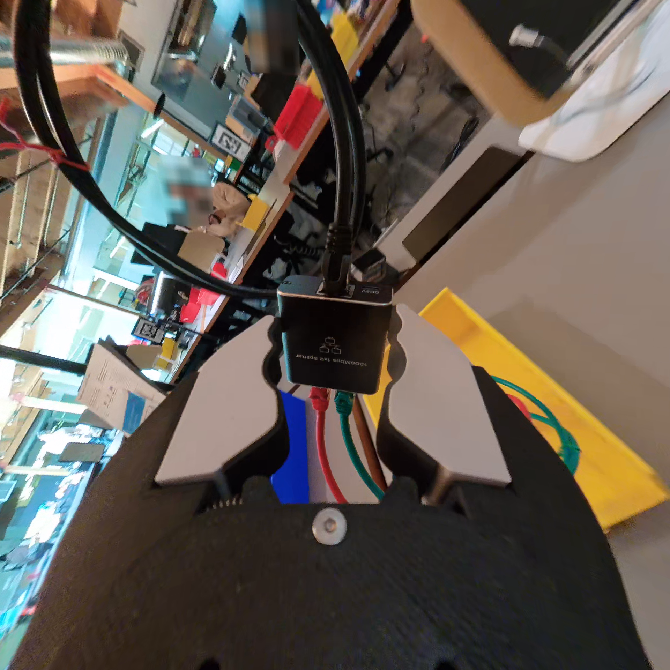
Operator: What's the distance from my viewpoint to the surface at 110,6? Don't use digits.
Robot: four hundred fifty-nine centimetres
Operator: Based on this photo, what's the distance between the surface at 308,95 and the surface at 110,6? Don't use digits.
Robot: six hundred thirty-five centimetres
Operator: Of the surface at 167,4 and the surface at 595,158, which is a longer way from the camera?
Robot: the surface at 167,4
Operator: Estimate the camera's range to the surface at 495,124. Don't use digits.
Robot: fifty-eight centimetres
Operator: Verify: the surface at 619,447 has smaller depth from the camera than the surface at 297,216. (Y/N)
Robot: Y
